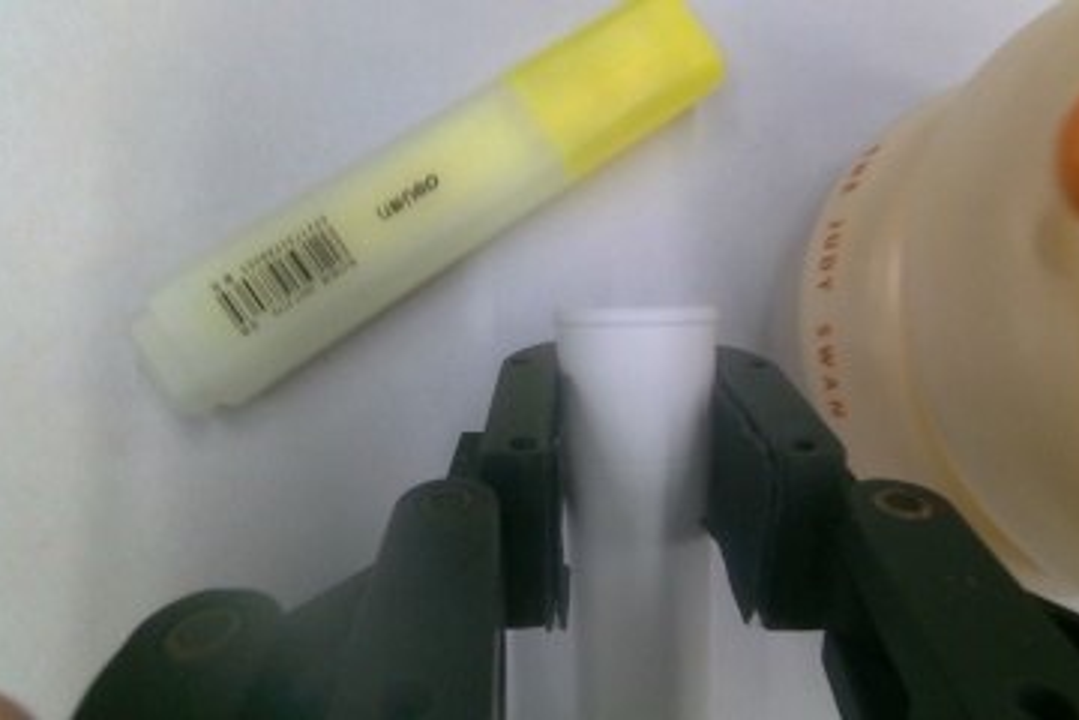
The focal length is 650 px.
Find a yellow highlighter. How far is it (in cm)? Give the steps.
Location: (331, 259)
Opposite edges: (389, 147), (462, 257)
Apparent span = sqrt((462 - 389)^2 + (257 - 147)^2) = 132 px
Physical span ≈ 2.3 cm
Distance from the camera = focal length * physical span / apparent span = 650 * 2.3 / 132 = 11.3 cm
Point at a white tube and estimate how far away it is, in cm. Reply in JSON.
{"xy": [633, 352], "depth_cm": 8.6}
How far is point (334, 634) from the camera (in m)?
0.062
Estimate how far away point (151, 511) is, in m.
0.120
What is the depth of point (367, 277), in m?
0.115
